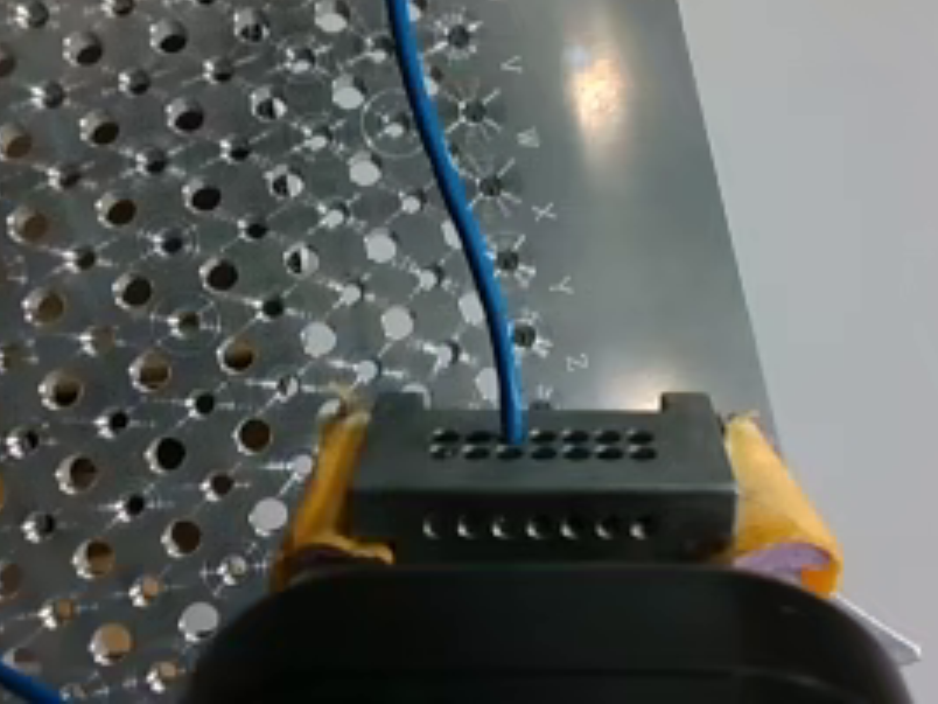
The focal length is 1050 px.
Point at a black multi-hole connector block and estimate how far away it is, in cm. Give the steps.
Position in the image: (617, 488)
Edge pixels: (355, 478), (733, 478)
Size in pixels = 733 - 355 = 378 px
Physical size ≈ 4.0 cm
Distance from the camera = focal length * physical size / size in pixels = 1050 * 4.0 / 378 = 11.1 cm
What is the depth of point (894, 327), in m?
0.303
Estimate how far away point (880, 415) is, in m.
0.300
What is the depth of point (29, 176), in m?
0.251
